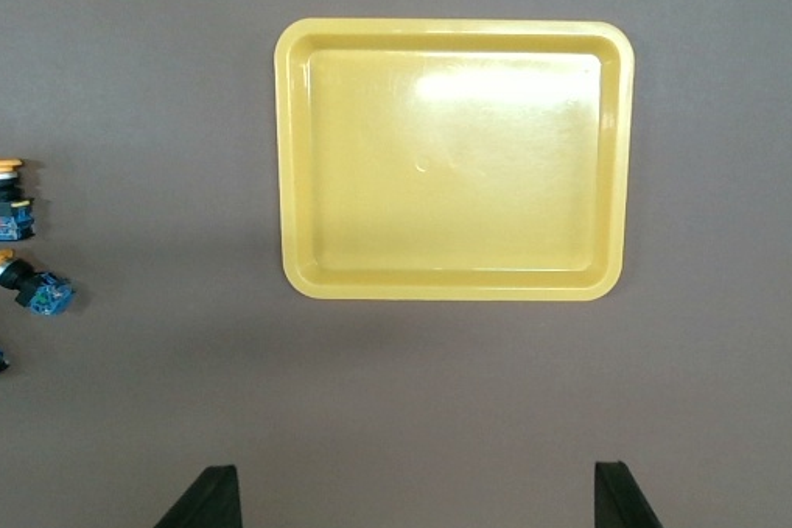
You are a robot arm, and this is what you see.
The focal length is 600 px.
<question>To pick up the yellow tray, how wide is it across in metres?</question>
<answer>It's about 0.33 meters across.</answer>
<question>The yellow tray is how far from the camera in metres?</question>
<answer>Roughly 0.60 meters from the viewpoint.</answer>
